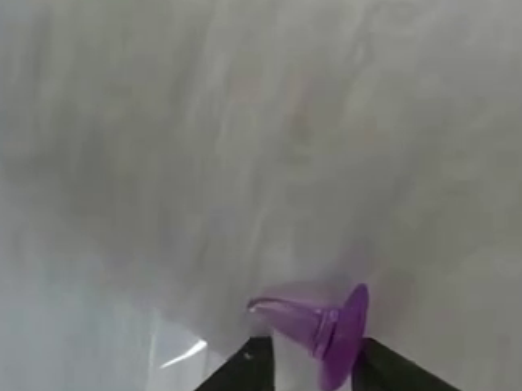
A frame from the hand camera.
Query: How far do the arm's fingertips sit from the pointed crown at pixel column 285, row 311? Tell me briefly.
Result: 1.4 centimeters, roughly.
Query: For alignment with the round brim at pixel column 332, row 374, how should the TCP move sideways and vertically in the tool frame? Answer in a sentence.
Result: Move 0.4 centimeters right and 0.4 centimeters down to align with the round brim at pixel column 332, row 374.
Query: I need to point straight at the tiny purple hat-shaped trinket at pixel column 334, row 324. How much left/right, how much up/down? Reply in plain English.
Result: 0.4 centimeters right and 0.8 centimeters up to line up with the tiny purple hat-shaped trinket at pixel column 334, row 324.
